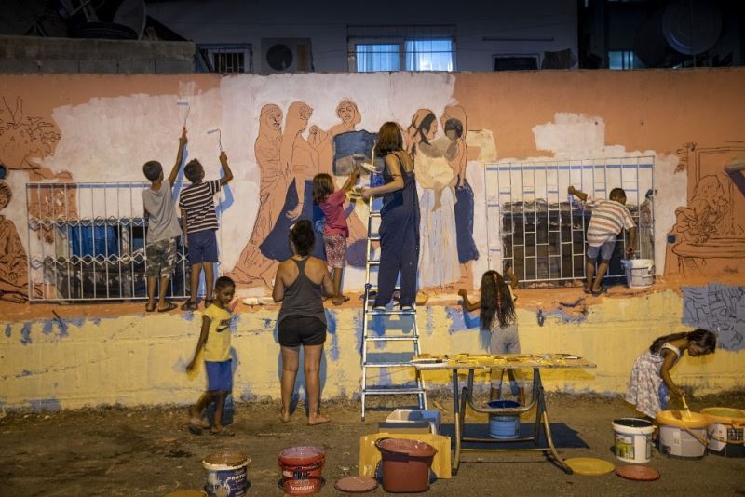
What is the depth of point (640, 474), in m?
6.049
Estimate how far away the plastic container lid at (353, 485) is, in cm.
585.7
